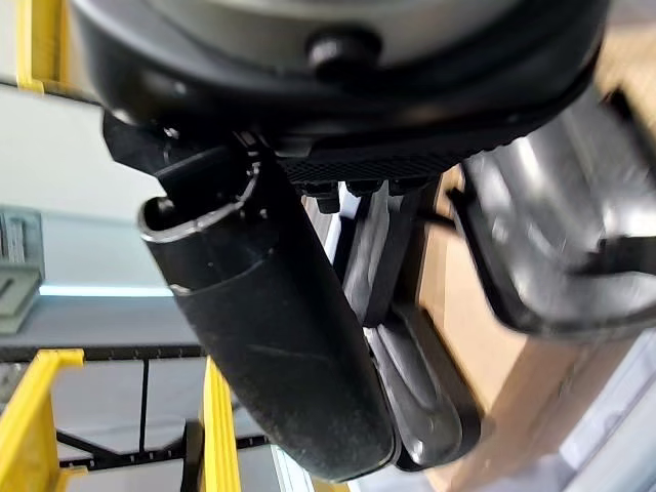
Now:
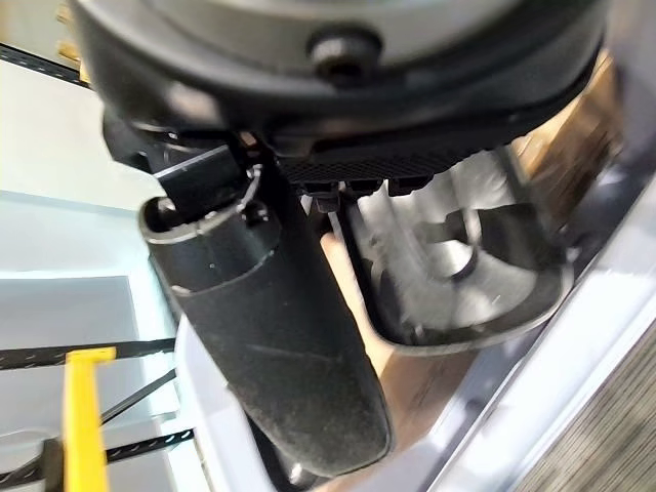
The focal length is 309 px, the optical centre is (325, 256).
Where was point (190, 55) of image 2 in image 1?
on the gripper
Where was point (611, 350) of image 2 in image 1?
out of view
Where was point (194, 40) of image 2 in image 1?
on the gripper
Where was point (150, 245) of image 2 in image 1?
on the gripper
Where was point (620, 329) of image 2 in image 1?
out of view
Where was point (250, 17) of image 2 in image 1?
on the gripper
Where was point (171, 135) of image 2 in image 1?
on the gripper
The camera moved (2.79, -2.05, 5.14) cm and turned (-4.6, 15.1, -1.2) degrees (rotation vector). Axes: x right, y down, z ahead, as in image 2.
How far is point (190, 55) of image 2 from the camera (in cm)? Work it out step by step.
Same point in image 1: it moves with the camera, so can't triangulate
Estimated depth ≈ 4.3 cm
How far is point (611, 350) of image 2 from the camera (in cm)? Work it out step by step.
Same point in image 1: out of view, so can't triangulate
Estimated depth ≈ 13.7 cm
